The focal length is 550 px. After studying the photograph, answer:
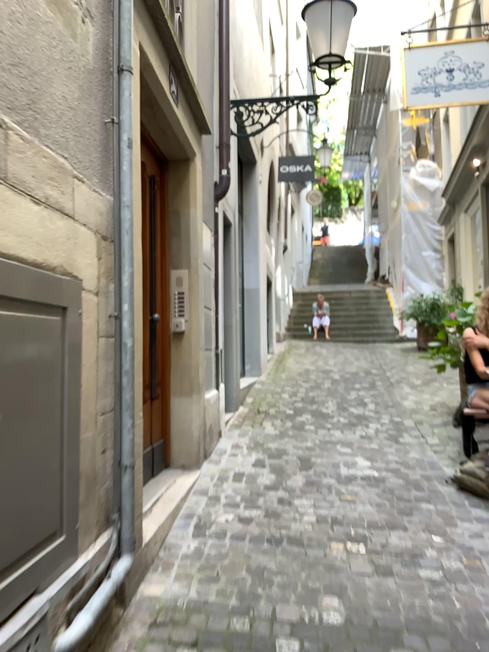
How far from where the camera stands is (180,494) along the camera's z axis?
126 inches

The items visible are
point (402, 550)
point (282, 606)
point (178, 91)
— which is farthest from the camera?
point (178, 91)

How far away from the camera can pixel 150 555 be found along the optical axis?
2492 mm

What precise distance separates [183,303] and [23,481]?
2390 millimetres

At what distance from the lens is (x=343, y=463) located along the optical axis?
3904 millimetres

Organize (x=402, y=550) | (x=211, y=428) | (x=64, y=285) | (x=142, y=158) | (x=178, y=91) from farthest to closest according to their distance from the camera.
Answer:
(x=211, y=428)
(x=178, y=91)
(x=142, y=158)
(x=402, y=550)
(x=64, y=285)

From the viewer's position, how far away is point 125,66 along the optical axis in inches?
83.7

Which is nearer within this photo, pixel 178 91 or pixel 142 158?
pixel 142 158

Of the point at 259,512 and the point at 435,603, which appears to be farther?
the point at 259,512

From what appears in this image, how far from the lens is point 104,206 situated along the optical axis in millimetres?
1979

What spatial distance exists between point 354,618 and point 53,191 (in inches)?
72.5

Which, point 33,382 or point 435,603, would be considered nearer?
point 33,382

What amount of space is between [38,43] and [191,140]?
2.06m

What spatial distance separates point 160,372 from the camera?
3.48 m

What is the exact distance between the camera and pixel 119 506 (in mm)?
2037

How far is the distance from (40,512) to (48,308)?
55cm

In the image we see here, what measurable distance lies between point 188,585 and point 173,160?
99.5 inches

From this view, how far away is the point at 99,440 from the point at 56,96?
1107 mm

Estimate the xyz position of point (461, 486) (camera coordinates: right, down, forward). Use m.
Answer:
(1.37, 1.03, 3.50)

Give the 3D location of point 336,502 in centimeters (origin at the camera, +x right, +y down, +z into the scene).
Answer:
(53, 103, 320)

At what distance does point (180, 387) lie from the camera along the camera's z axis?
364cm

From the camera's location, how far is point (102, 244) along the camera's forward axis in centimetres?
194

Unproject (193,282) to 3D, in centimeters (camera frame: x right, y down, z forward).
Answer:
(-36, -29, 385)
